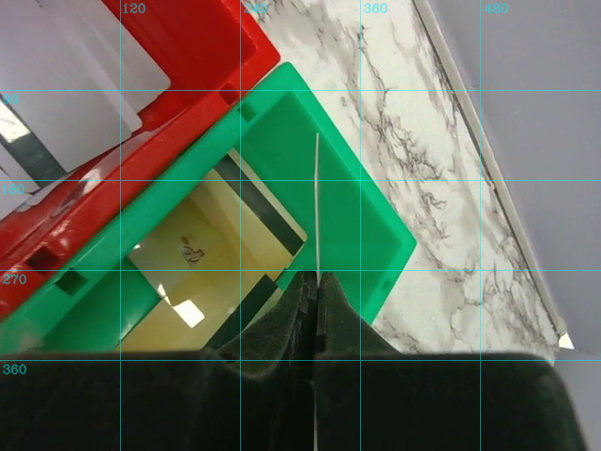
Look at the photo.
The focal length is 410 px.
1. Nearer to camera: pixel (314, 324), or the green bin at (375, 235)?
pixel (314, 324)
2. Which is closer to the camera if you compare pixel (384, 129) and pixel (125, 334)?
pixel (125, 334)
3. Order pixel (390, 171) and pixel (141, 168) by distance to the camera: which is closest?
pixel (141, 168)
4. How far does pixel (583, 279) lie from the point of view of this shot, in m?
0.461
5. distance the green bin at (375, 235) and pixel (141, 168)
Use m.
0.127
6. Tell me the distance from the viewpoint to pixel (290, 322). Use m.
0.094
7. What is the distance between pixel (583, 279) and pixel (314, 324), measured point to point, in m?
0.498
